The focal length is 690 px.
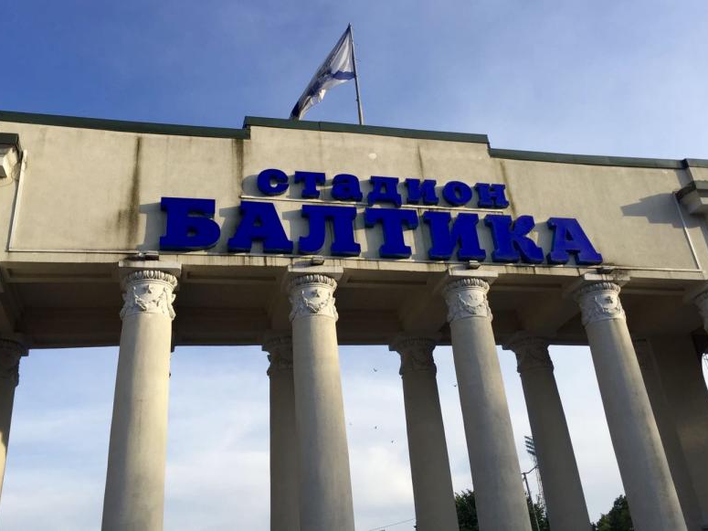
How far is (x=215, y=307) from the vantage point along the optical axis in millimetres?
29691

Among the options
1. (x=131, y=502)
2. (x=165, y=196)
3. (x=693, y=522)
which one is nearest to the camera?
(x=131, y=502)

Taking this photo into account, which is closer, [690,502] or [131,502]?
[131,502]

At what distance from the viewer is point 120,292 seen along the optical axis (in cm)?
2710

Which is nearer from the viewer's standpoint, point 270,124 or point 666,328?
point 270,124

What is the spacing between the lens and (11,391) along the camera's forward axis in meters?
28.0

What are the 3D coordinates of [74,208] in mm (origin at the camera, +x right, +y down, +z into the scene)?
(-9722, -1972, 24314)

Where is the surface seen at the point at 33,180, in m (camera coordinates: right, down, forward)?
(-11.27, -2.99, 24.60)

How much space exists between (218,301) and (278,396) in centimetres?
478

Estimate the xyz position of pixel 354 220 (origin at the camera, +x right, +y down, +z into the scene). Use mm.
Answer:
(39, -1725, 26692)

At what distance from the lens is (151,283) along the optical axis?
76.8 ft

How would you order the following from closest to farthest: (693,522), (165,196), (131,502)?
(131,502), (165,196), (693,522)

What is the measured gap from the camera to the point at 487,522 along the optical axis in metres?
22.4

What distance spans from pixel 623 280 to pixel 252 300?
1531 cm

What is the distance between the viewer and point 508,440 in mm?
23320

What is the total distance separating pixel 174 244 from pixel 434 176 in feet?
36.2

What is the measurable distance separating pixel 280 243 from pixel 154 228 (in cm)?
445

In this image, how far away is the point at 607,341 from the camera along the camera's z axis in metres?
26.5

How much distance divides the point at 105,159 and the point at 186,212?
3.78 metres

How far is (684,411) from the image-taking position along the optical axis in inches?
1289

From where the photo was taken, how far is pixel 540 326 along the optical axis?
32265 millimetres

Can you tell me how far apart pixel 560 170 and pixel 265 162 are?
508 inches
